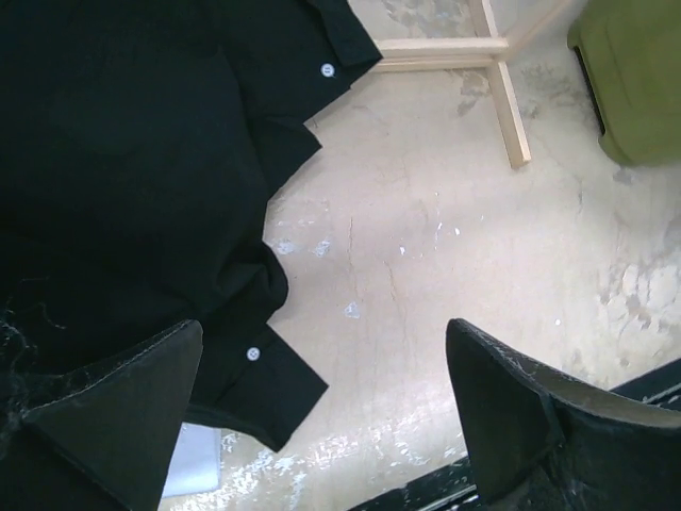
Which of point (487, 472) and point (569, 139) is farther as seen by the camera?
point (569, 139)

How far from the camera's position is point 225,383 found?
0.36 meters

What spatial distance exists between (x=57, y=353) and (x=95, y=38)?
0.686 feet

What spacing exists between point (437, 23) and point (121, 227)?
43.3 cm

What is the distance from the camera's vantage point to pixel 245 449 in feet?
1.22

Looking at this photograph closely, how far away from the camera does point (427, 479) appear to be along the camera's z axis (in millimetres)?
418

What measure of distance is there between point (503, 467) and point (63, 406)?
0.309 ft

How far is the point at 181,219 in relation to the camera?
0.30 m

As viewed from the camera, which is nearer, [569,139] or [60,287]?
[60,287]

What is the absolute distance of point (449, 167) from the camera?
47.5 cm

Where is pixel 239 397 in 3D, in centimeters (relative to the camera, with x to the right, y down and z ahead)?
(-9.4, 12.2, 36.5)

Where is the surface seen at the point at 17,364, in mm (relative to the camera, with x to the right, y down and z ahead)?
(-218, 70, 271)

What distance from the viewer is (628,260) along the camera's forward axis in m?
0.53

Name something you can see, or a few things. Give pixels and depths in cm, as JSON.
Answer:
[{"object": "bin", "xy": [628, 86], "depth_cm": 48.6}]

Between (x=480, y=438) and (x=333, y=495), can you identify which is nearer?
(x=480, y=438)

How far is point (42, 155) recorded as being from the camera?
9.75 inches

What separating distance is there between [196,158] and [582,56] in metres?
0.54

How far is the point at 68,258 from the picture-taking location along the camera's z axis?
277mm
